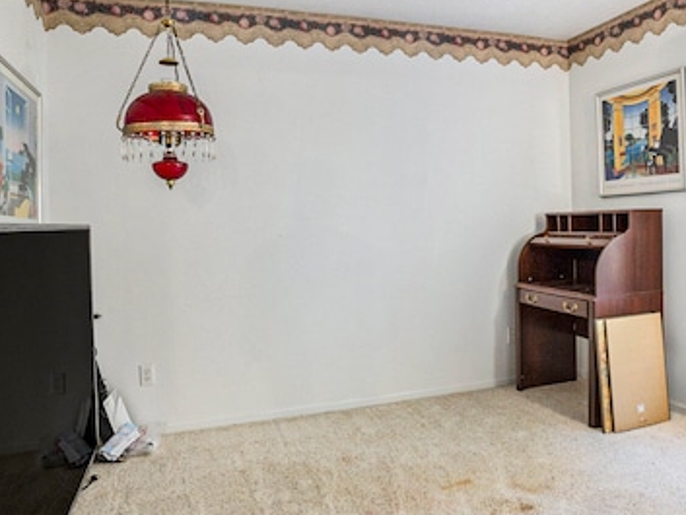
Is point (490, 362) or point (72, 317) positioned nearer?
point (72, 317)

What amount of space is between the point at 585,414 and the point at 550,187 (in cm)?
167

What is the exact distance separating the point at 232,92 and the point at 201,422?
201 cm

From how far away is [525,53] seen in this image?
4.06m

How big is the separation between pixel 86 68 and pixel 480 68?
2534 millimetres

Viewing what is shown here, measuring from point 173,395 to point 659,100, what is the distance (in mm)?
3473

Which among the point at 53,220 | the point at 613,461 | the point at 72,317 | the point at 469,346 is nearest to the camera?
the point at 72,317

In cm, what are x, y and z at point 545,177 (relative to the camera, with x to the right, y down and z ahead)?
(152, -60, 414)

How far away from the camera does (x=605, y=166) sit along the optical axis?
12.6 ft

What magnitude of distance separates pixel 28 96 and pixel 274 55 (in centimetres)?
138

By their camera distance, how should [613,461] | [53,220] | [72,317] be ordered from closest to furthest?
[72,317] → [613,461] → [53,220]

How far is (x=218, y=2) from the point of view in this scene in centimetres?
346

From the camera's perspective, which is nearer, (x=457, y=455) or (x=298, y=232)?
(x=457, y=455)

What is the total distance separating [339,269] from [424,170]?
903mm

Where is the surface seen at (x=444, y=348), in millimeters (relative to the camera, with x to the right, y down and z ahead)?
(722, 635, 3994)

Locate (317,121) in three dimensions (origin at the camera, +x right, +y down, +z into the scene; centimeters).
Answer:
(-15, -88, 368)

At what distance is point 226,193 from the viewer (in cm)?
357

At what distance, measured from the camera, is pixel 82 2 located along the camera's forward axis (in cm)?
333

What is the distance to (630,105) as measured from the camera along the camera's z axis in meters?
3.57

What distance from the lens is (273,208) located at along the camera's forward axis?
3.65m

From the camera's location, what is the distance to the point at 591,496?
8.02 ft

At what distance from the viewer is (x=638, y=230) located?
130 inches

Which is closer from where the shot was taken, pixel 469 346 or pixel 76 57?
pixel 76 57
